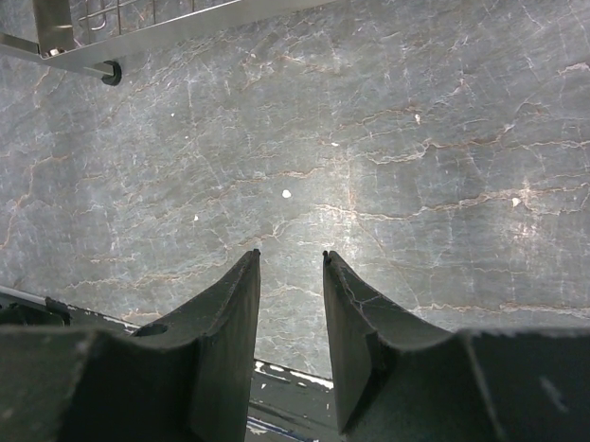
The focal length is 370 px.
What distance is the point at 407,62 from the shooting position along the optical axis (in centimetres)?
23.9

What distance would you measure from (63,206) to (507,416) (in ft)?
1.630

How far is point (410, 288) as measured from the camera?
0.847 feet

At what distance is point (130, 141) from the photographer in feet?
1.200

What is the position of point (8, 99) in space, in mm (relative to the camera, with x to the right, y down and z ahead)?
(-354, -150, 454)

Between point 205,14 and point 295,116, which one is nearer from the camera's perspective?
point 205,14

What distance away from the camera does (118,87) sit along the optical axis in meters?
0.363

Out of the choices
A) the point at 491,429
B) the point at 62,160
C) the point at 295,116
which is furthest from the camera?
the point at 62,160

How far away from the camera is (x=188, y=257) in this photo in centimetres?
35.1

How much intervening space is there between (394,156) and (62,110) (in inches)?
14.58

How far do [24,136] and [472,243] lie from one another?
1.674ft

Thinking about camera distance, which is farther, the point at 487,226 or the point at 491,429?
the point at 487,226

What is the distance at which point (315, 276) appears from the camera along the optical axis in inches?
11.47

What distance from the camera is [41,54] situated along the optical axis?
29.2cm

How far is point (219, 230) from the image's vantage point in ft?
1.080

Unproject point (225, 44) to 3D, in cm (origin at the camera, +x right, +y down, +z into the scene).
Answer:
(-5.6, -14.4, 30.0)

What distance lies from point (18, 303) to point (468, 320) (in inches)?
21.80

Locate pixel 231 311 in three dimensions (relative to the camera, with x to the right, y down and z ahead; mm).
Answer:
(-15, 22, 87)

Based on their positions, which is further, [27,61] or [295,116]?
[27,61]

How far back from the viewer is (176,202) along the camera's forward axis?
13.70 inches

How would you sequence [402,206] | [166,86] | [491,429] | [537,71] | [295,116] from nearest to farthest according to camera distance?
[491,429] → [537,71] → [402,206] → [295,116] → [166,86]

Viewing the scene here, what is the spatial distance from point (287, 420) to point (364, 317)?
0.933 ft

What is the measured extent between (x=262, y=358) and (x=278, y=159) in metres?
0.174
